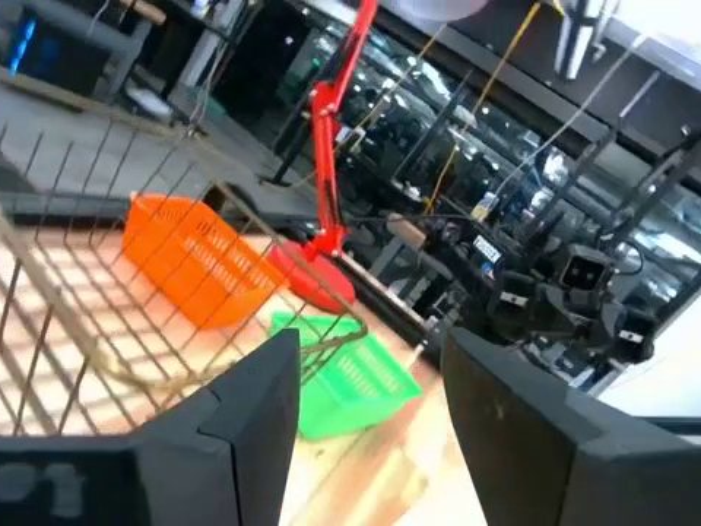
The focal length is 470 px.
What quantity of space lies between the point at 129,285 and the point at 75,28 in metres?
3.351

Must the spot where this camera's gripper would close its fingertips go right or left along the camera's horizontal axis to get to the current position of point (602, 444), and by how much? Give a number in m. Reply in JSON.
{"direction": "right", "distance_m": 0.025}

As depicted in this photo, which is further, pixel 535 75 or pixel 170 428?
pixel 535 75

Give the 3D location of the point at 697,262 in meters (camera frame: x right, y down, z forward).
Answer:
(2.420, -0.005, 3.361)

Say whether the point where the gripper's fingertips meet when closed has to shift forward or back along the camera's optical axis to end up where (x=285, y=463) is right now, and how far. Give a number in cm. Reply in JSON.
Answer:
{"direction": "back", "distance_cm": 2.3}

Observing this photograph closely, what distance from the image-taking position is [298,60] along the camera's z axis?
4.338m

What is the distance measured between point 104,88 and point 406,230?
2.669 meters

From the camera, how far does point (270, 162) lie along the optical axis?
4.432m

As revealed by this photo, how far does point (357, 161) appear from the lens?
401.5 centimetres

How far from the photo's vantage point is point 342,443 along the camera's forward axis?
0.428 meters

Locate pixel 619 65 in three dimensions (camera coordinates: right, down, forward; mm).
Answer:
(1999, -1472, 3569)

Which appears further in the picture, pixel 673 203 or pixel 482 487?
pixel 673 203

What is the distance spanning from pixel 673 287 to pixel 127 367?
3916 mm

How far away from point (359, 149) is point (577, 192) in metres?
1.712

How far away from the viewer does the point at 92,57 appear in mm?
3073

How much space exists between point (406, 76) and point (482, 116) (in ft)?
2.378

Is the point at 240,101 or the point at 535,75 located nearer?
the point at 535,75

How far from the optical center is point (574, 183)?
3469 mm

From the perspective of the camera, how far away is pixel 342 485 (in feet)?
1.239

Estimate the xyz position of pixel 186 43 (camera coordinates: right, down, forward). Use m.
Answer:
(-1.483, -1.981, 4.200)

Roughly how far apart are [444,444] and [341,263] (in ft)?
1.263

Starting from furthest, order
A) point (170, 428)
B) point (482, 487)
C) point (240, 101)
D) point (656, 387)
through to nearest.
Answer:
1. point (240, 101)
2. point (656, 387)
3. point (482, 487)
4. point (170, 428)

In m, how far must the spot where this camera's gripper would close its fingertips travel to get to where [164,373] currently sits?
0.293

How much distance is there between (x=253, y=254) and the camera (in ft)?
1.711

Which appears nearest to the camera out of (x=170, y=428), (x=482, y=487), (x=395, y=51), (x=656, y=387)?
(x=170, y=428)

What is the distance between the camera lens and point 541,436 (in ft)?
0.220

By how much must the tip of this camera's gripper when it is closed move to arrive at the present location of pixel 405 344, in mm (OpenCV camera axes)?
(81, 110, 653)
